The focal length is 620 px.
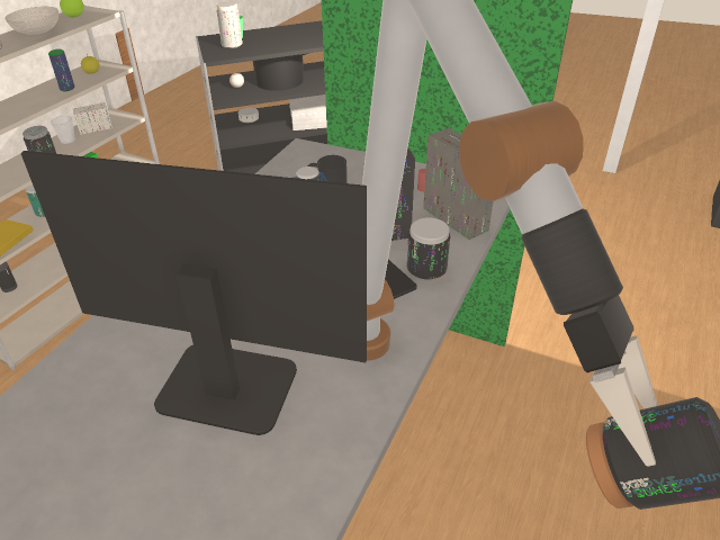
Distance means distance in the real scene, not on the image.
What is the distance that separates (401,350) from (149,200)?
0.54 metres

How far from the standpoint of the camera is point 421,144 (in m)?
1.94

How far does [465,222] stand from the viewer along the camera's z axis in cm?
142.3

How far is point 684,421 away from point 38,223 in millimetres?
2216

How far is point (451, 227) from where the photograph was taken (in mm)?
1473

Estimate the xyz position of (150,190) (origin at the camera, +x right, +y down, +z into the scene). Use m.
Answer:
(-0.293, -0.111, 0.848)

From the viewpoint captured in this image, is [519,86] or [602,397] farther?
[519,86]

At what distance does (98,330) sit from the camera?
1209 mm

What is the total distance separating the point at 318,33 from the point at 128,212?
177.0 centimetres

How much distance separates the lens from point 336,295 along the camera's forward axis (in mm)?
890

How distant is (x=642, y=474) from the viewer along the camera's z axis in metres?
0.54

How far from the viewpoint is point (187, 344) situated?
1177 millimetres

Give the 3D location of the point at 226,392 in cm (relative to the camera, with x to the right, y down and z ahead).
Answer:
(-22.9, 20.9, 105.1)

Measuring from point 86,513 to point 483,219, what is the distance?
98.7 centimetres

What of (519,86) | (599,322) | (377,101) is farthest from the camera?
(377,101)

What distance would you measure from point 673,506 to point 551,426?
1.237 ft

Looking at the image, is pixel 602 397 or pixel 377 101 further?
pixel 377 101

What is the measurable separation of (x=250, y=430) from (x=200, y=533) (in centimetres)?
18.1

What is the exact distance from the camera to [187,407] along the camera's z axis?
104.6cm

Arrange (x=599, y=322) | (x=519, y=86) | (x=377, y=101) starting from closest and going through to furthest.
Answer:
(x=599, y=322)
(x=519, y=86)
(x=377, y=101)

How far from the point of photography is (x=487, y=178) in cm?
56.2

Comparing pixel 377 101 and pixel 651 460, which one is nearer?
pixel 651 460

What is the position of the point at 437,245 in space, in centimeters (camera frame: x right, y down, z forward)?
(15.4, -4.9, 127.0)
